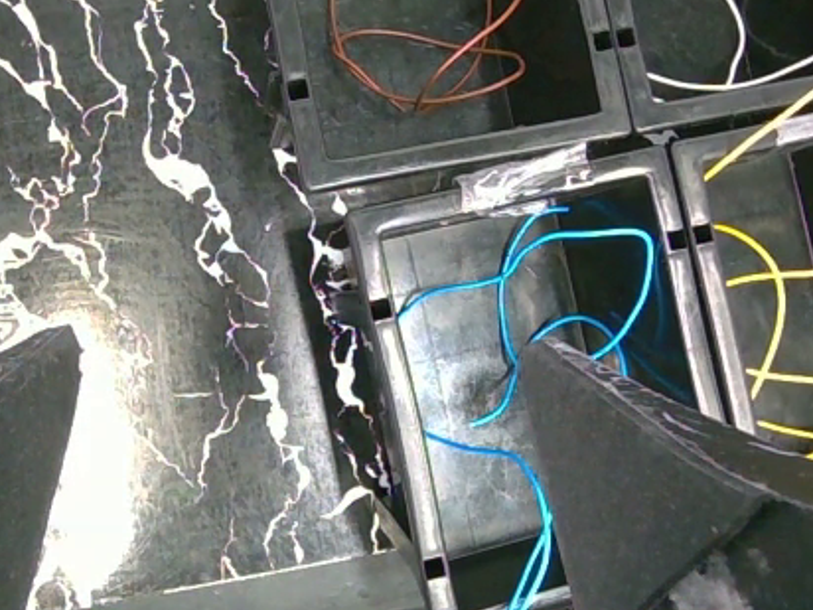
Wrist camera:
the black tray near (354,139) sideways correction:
0.7 in right
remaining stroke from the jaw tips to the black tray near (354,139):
6.9 in
